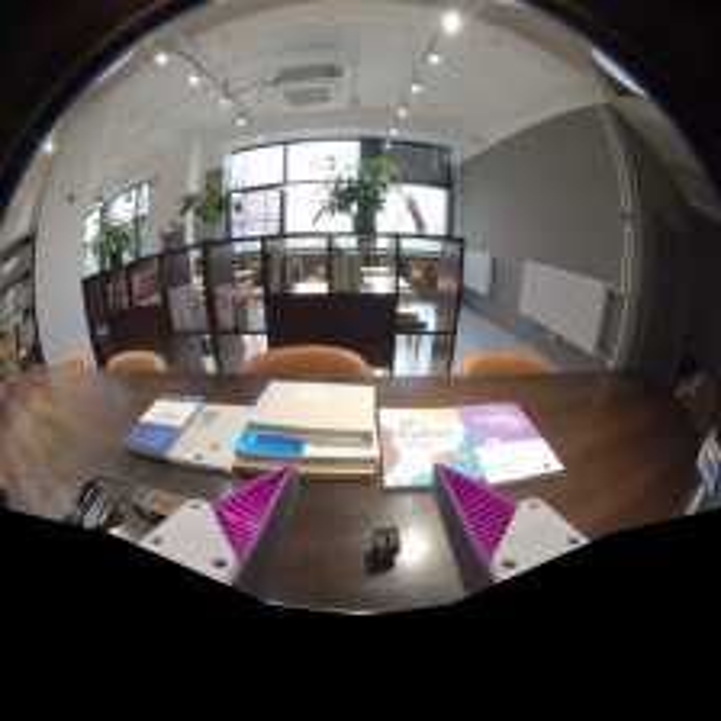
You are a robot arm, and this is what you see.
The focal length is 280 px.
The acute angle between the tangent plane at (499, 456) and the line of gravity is 89°.
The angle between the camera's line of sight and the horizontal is 24°.
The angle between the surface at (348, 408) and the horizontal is 1°.
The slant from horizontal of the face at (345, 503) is 0°.
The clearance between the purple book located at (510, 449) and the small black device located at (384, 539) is 9 inches.
